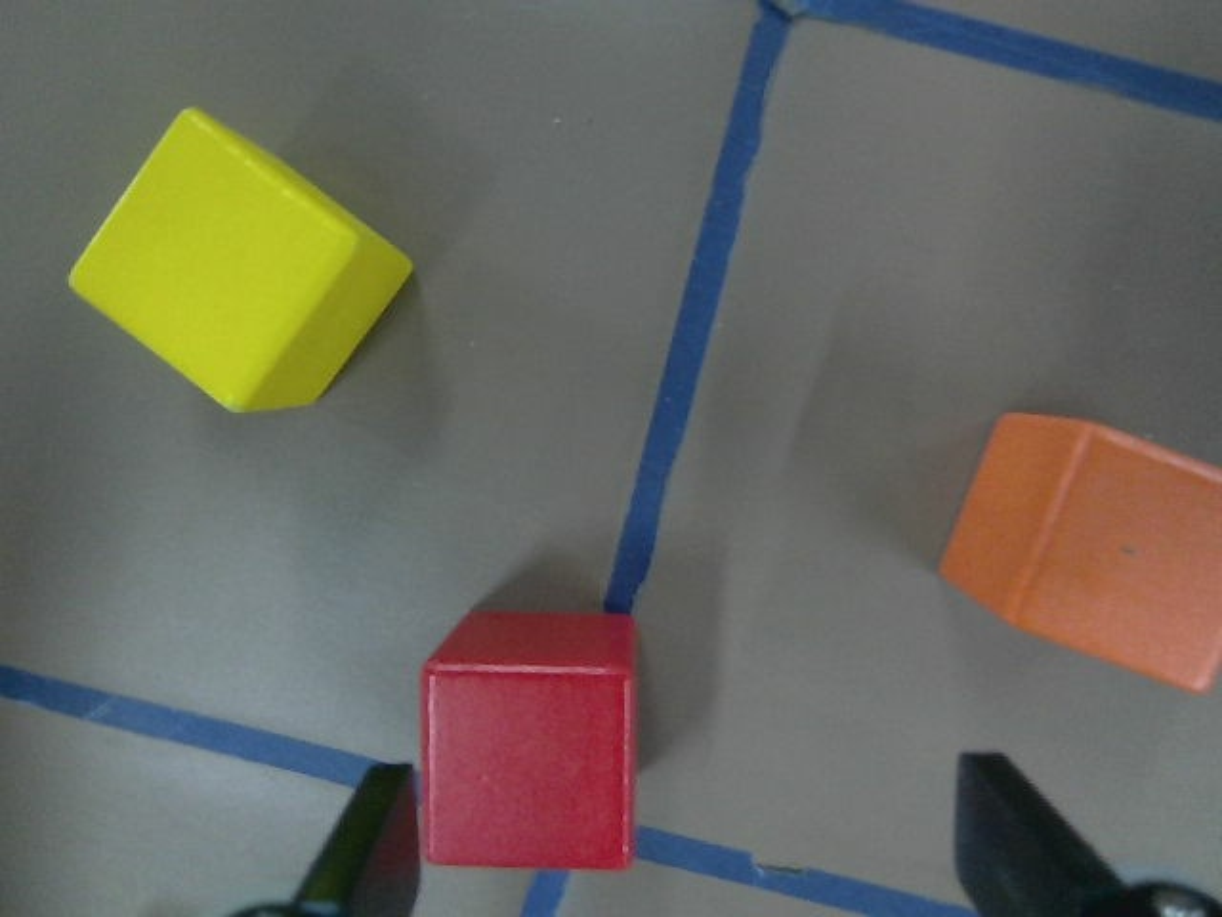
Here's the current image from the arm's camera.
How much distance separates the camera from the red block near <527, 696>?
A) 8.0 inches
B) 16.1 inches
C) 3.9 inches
A) 8.0 inches
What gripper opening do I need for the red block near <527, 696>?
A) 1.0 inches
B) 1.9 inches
B) 1.9 inches
